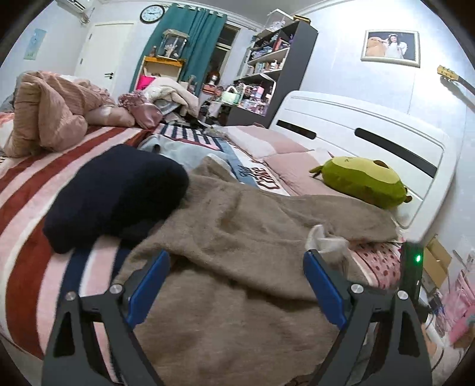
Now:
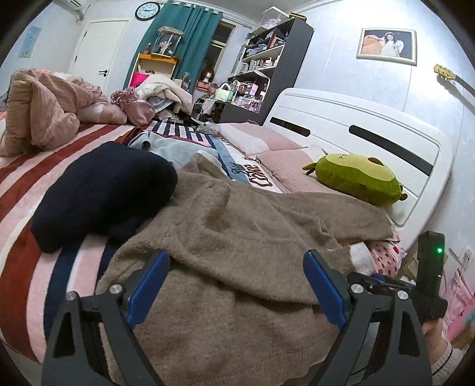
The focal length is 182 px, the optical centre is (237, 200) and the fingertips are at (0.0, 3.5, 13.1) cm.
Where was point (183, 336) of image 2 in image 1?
[196, 334]
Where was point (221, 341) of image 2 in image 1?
[233, 338]
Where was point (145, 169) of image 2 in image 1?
[155, 172]
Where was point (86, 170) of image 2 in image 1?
[96, 172]
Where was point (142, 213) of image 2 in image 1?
[152, 216]
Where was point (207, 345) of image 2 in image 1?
[219, 343]
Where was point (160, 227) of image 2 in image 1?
[174, 229]
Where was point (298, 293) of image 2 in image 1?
[308, 292]
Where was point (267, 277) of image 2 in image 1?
[278, 277]
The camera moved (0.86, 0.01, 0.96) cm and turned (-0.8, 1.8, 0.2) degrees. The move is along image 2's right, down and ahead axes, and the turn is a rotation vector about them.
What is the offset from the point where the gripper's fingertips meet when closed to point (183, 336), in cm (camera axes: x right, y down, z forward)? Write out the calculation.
Same point in image 1: (196, 334)
Lens distortion: too large to triangulate
Estimated depth ≈ 14.3 cm
Right of the camera ≈ -5.5 cm
Down from the camera ≈ 14.0 cm
Offset = (right, down, depth) − fingertips = (-5.5, 14.0, 14.3) − (0.0, 3.5, 13.1) = (-5.5, 10.5, 1.2) cm
Between the fingers? no
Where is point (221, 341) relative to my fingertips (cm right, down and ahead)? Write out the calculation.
Same point in image 1: (233, 338)
Lens distortion: too large to triangulate
Estimated depth ≈ 14.6 cm
Right of the camera ≈ -1.6 cm
Down from the camera ≈ 14.6 cm
Offset = (right, down, depth) − fingertips = (-1.6, 14.6, 14.6) − (0.0, 3.5, 13.1) = (-1.6, 11.1, 1.5) cm
Between the fingers? no
